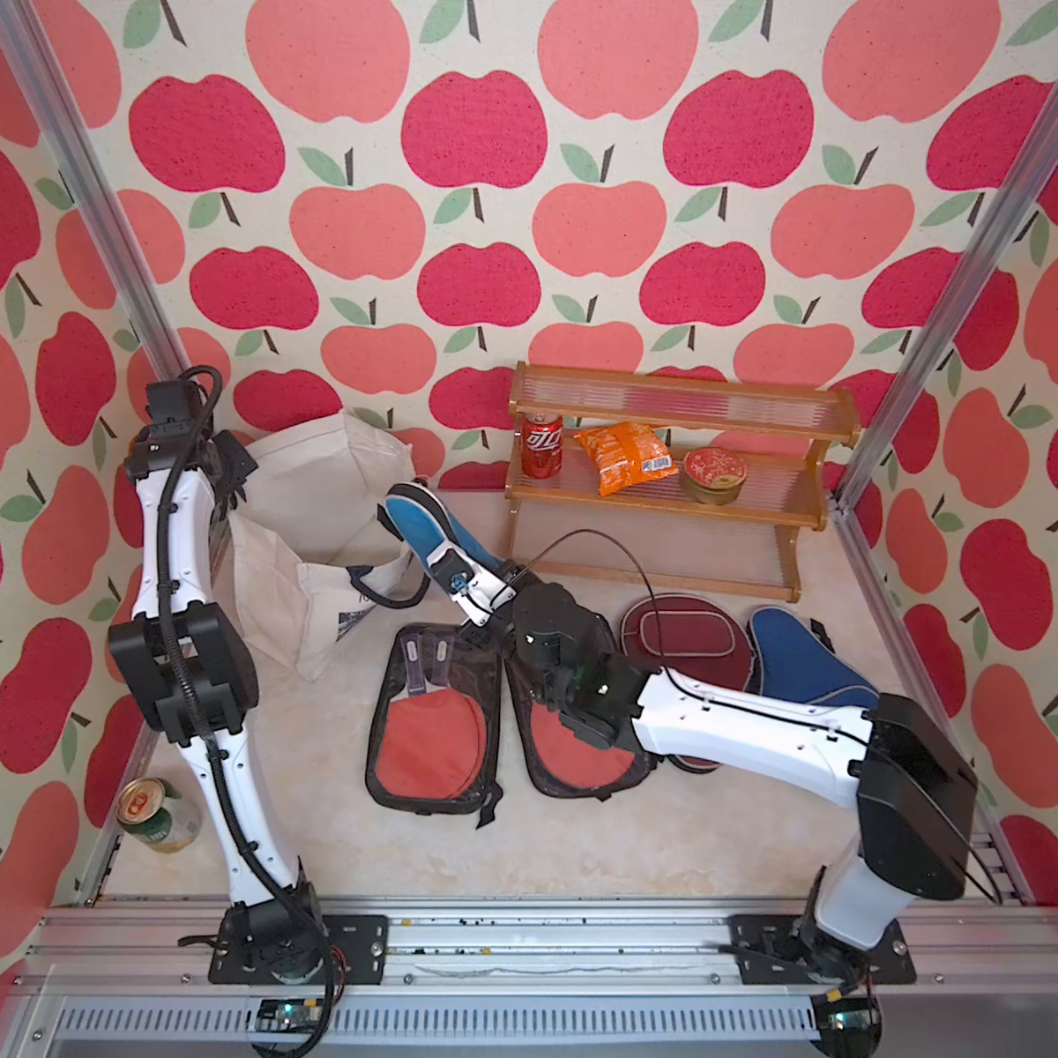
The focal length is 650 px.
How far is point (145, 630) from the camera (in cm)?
56.3
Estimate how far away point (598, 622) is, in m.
1.02
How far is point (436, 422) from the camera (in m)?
1.16
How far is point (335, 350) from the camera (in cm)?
104.4
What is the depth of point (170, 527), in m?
0.62
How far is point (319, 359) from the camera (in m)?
1.06
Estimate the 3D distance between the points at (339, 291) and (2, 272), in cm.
40.9
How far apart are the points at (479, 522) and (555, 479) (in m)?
0.20
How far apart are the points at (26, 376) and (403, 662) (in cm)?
58.8
